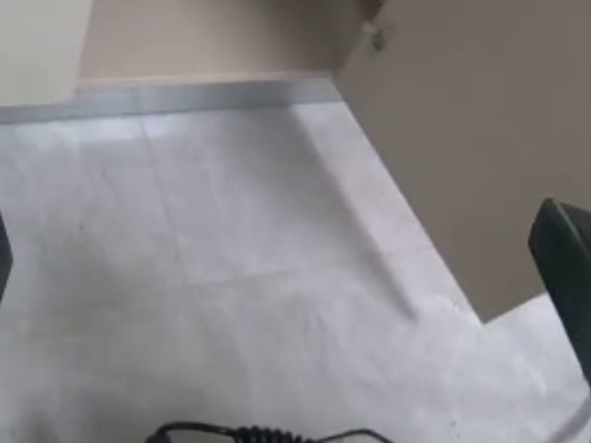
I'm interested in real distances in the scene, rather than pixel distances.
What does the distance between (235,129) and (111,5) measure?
26.7cm

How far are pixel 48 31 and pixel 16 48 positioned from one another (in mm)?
41

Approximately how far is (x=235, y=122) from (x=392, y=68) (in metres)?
0.270

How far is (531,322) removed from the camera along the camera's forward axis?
1108 mm

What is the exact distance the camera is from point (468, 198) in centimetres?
85.5

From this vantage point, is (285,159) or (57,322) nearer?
(57,322)

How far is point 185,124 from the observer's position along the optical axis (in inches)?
40.53

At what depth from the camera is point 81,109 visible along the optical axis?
0.939 m

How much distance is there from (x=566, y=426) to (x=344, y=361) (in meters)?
0.353

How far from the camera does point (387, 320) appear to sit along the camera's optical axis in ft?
3.321

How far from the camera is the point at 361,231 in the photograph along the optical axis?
1.070 metres

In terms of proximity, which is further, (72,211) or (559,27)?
(72,211)

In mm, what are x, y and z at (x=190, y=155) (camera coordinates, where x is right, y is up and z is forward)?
(-154, 94, 1013)

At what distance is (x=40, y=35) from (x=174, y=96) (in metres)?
0.294

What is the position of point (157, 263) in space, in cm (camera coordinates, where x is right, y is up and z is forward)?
(-18.3, -5.6, 91.4)

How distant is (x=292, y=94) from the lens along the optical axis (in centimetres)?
109.2

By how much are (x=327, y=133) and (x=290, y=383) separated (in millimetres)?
416

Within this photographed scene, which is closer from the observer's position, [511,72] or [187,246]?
[511,72]

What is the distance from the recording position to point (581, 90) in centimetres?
70.8

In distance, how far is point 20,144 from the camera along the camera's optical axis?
90.8 cm

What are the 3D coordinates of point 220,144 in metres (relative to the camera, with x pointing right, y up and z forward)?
(-0.113, 0.113, 1.044)
